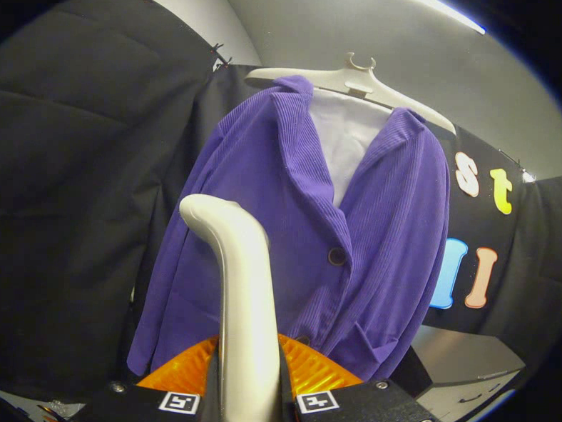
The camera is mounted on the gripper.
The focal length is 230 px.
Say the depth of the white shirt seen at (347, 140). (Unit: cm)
30.1

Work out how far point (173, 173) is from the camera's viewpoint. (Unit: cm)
80.8

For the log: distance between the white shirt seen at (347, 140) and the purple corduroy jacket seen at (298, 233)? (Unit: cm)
16.7

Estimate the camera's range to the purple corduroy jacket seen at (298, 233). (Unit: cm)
25.0

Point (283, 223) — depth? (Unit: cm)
25.4

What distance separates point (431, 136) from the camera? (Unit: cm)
28.5

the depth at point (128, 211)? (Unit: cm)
66.9

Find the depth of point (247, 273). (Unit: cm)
13.0

